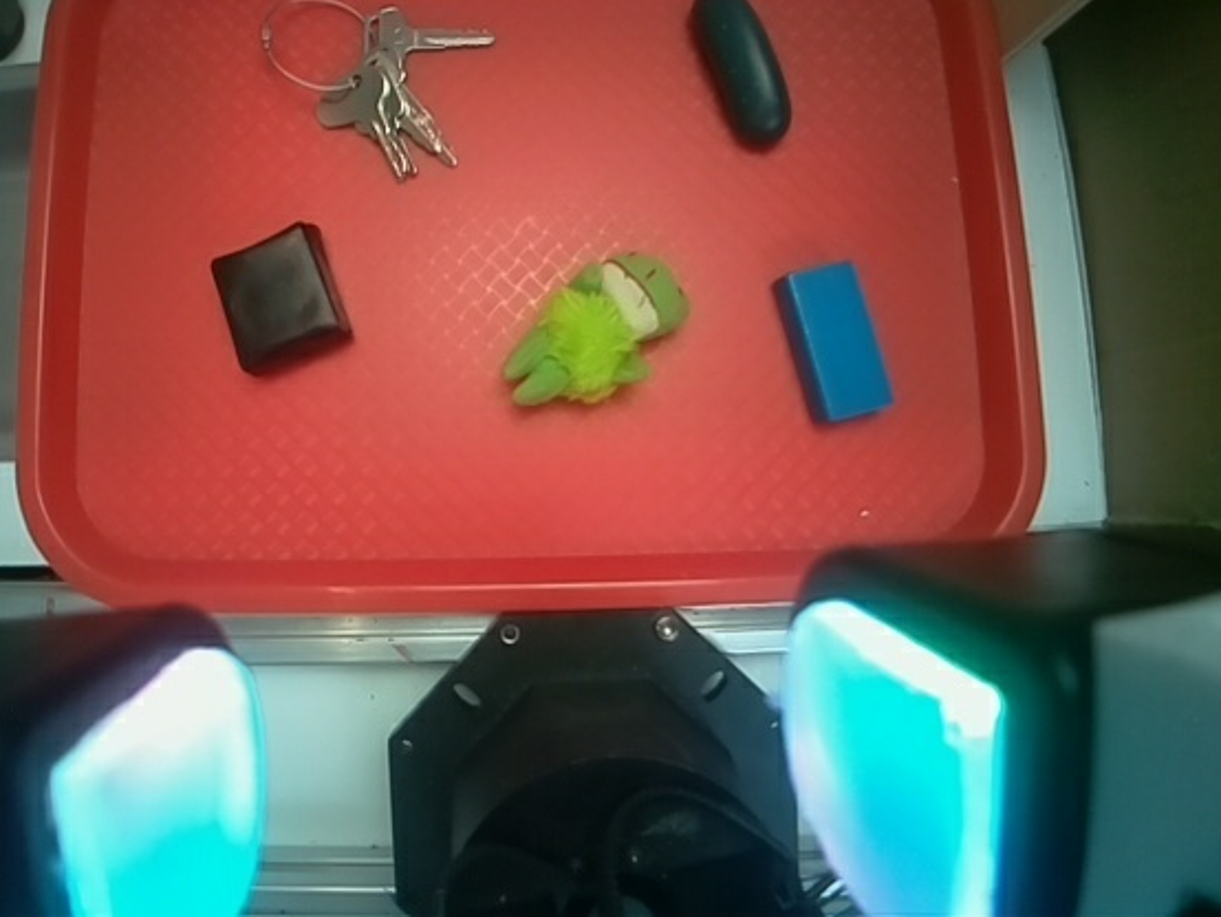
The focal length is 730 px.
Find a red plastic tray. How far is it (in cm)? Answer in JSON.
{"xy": [523, 499], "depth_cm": 28.6}
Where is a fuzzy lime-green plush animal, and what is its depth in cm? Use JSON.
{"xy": [598, 331], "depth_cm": 26.1}
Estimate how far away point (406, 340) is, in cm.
29.1
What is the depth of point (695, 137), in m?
0.302
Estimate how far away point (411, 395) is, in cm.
28.9
